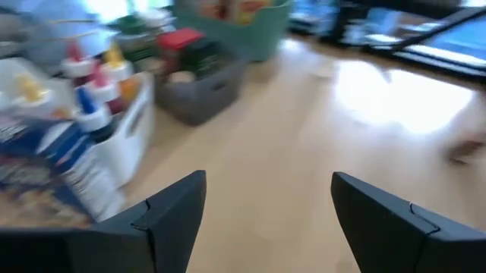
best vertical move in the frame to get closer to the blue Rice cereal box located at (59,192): down
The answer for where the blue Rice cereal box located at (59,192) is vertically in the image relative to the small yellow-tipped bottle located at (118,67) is down.
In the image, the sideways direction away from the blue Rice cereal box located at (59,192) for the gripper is right.
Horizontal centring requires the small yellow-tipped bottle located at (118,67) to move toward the right.
